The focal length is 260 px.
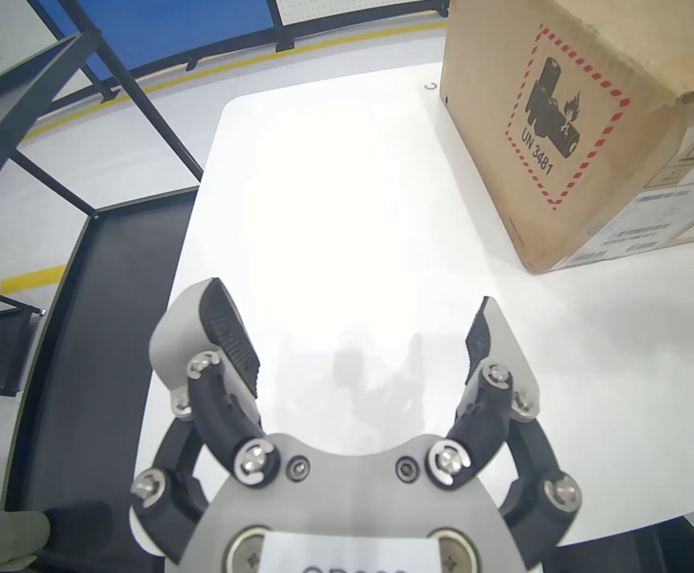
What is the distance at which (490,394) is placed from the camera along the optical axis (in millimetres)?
77

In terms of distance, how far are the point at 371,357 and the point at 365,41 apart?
2.276m

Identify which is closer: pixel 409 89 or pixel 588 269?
pixel 588 269

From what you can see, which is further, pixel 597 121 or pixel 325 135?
pixel 325 135

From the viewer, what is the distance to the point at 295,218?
298 millimetres

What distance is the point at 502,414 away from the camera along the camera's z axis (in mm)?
71

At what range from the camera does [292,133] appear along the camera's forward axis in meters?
0.367

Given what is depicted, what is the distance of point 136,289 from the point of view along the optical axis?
54.8cm

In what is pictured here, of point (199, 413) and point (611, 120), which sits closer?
point (199, 413)

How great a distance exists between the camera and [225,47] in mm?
1756

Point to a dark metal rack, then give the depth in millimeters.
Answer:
(81, 303), 549 millimeters

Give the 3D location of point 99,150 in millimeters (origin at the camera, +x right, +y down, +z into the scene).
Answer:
(-1618, -866, 1524)

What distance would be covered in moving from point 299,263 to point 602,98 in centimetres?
25.2

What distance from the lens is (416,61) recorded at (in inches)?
59.50

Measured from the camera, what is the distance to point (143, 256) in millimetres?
588

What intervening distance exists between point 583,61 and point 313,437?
29.7 centimetres

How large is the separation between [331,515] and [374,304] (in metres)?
0.194

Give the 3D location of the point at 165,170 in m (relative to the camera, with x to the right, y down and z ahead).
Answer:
(-1.022, -0.627, 1.348)
